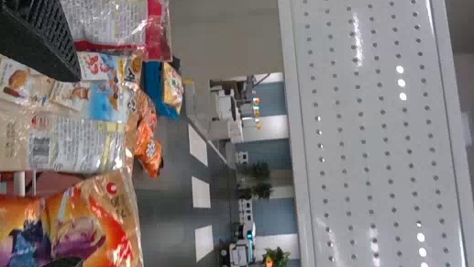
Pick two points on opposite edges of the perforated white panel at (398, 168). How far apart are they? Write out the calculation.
Real size ~ 19.1 cm
Endpoints: (293, 178), (467, 162)
Size in the image = sqrt((467 - 293)**2 + (178 - 162)**2) = 175 px
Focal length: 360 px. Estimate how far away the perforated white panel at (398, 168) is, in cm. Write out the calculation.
Distance from the camera = focal length * real size / size in the image = 360 * 19.1 / 175 = 39.3 cm
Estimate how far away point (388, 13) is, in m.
0.416
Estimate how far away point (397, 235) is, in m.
0.391
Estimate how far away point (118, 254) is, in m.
0.380
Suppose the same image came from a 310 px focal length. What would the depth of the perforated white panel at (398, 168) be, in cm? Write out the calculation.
Distance from the camera = focal length * real size / size in the image = 310 * 19.1 / 175 = 33.8 cm
